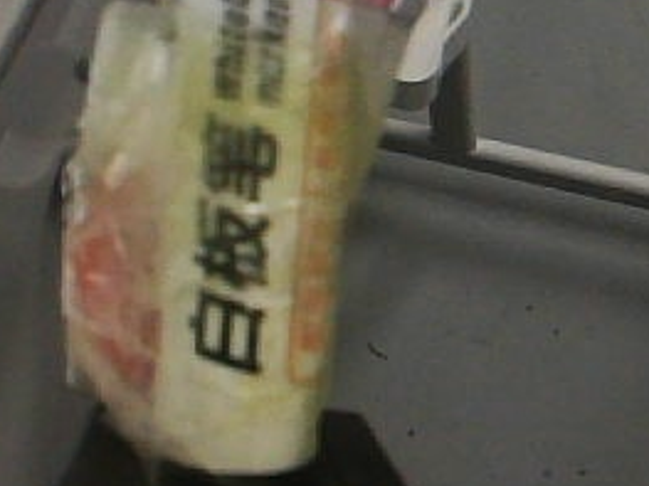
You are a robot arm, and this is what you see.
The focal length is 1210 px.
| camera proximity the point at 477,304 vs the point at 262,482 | The point at 262,482 |
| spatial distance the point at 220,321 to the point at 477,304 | 98 cm |
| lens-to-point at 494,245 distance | 109 cm |
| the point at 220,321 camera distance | 10 cm |
